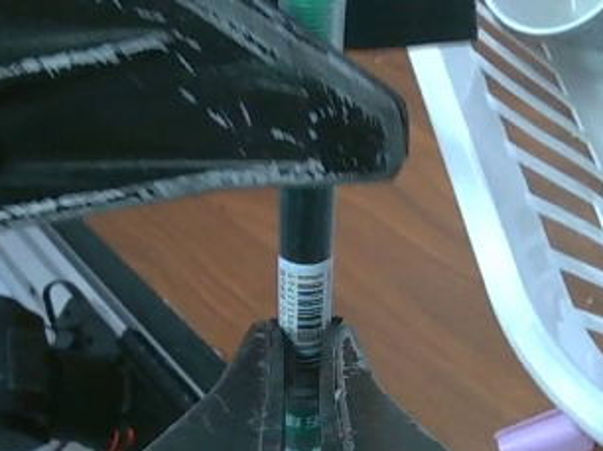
Q: depth from camera for the spot at 334,381
Report lengths in cm. No need to be exact.
A: 11 cm
Q: Depth reading at the spot at 345,274? Report lengths in cm. No need to be exact.
A: 47 cm
Q: What depth would a depth sensor at the camera report for the spot at 507,237? Report lengths in cm. No need to be exact.
A: 23 cm
